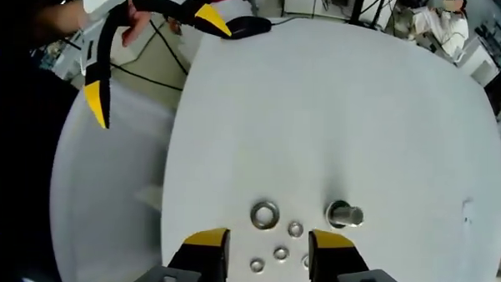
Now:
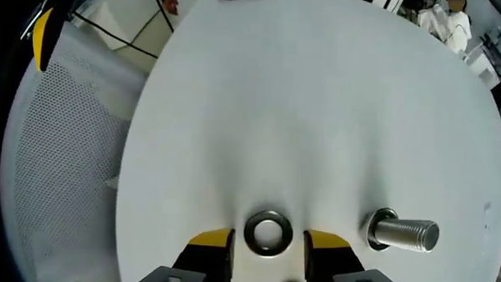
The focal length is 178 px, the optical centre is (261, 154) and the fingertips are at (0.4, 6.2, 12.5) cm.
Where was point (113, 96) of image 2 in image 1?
[149, 128]
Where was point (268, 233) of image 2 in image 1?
[264, 215]
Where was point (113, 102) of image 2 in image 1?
[150, 132]
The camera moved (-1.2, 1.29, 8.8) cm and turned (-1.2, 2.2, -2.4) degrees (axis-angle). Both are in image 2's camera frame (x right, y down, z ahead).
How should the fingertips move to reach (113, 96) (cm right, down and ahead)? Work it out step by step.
In image 1: (149, 128)
Lens distortion: too large to triangulate
Estimated depth: about 14.8 cm
Right of the camera: about -17.6 cm
Down from the camera: about -7.0 cm
Offset = (right, down, depth) - fingertips = (-17.6, -7.0, 14.8) - (0.4, 6.2, 12.5) = (-18.0, -13.2, 2.3) cm
Between the fingers? no
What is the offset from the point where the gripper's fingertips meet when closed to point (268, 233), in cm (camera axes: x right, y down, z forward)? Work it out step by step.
In image 1: (264, 215)
Lens distortion: small
With the camera's turn undone = (264, 215) rotated by (1.2, -2.2, 2.4) degrees = (255, 211)
Parallax in y = 211 - 233 = -22 px
Pixels from centre = 211 - 154 = 57 px
Depth = (focal length * move down - pixels from centre * move ahead) / parallax = (178 * 1.29 - 57 * 8.8) / (-22) = (229.62 - 501.6) / (-22) = -271.98 / (-22) = 12.4 cm
Right of the camera: about 0.5 cm
Down from the camera: about 5.9 cm
Offset = (right, down, depth) - fingertips = (0.5, 5.9, 12.4) - (0.4, 6.2, 12.5) = (0.1, -0.3, -0.1) cm
Between the fingers? yes
